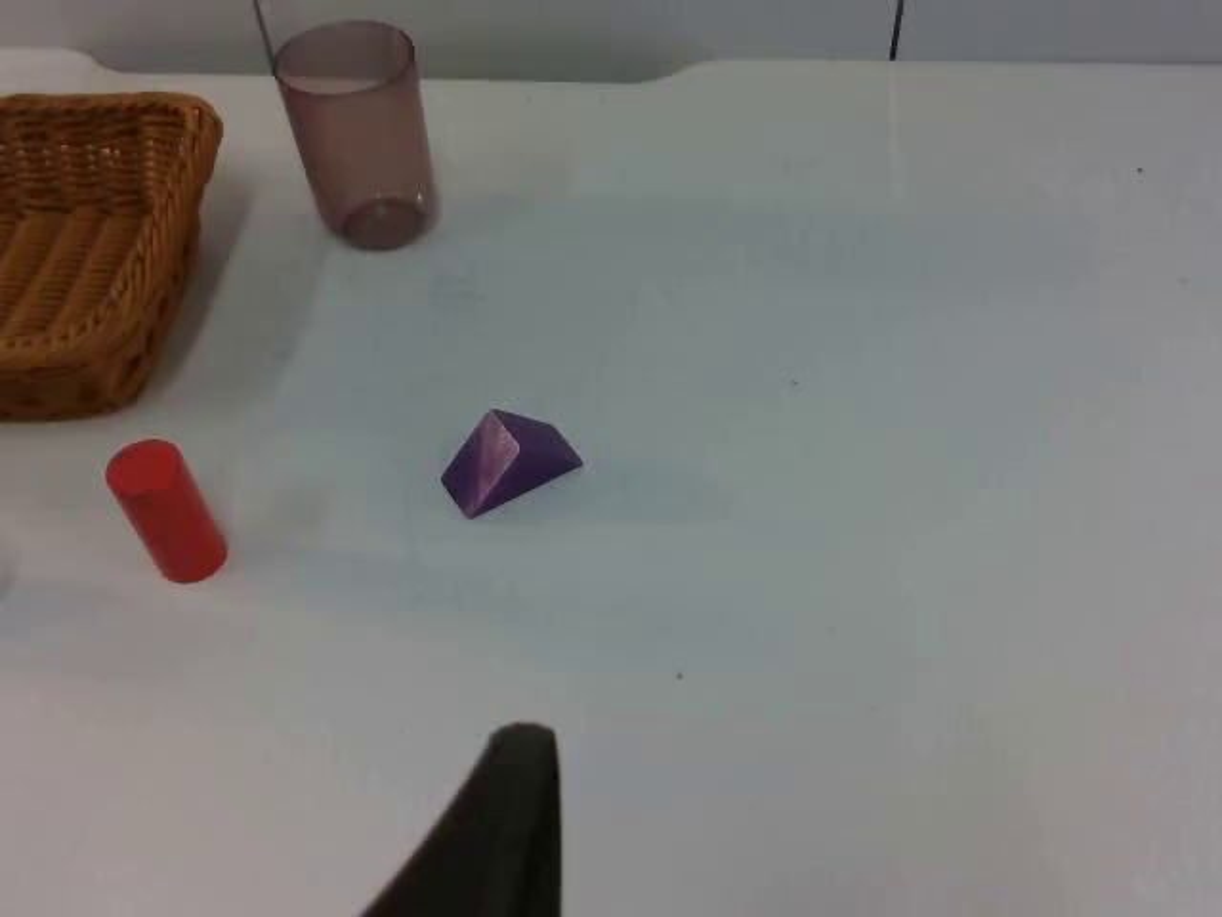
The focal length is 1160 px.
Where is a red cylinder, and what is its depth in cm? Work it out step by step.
Location: (165, 509)
Edges: (130, 443), (201, 579)
Size in the image = sqrt((201 - 130)^2 + (579 - 443)^2) = 153 px
True size ≈ 6.2 cm
Distance from the camera = focal length * true size / size in the image = 1160 * 6.2 / 153 = 47.0 cm
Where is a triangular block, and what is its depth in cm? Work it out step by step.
Location: (508, 463)
Edges: (442, 484), (557, 428)
Size in the image = sqrt((557 - 442)^2 + (484 - 428)^2) = 128 px
True size ≈ 5.6 cm
Distance from the camera = focal length * true size / size in the image = 1160 * 5.6 / 128 = 50.8 cm
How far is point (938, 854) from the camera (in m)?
0.39
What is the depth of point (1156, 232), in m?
0.61
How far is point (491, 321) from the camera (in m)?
0.58
